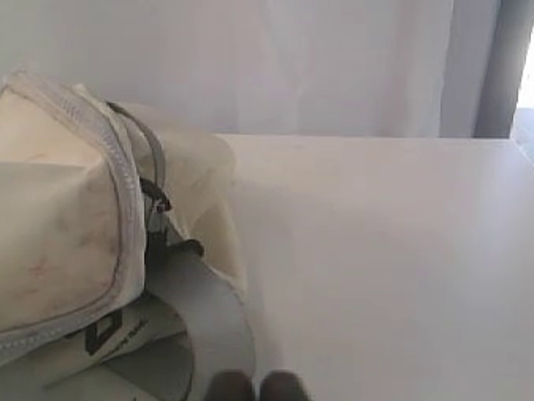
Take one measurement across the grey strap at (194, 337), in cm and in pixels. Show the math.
True size ~ 7.5 cm
Endpoints: (163, 400), (223, 280)
Size in pixels = sqrt((223 - 163)**2 + (400 - 280)**2) = 134 px
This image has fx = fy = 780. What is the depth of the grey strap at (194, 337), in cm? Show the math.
Depth = focal length * true size / size in pixels = 780 * 7.5 / 134 = 43.7 cm
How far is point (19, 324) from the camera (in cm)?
36.3
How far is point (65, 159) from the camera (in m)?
0.412
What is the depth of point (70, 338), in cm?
39.7
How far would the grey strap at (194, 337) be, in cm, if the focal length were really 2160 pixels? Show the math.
Depth = focal length * true size / size in pixels = 2160 * 7.5 / 134 = 120.9 cm
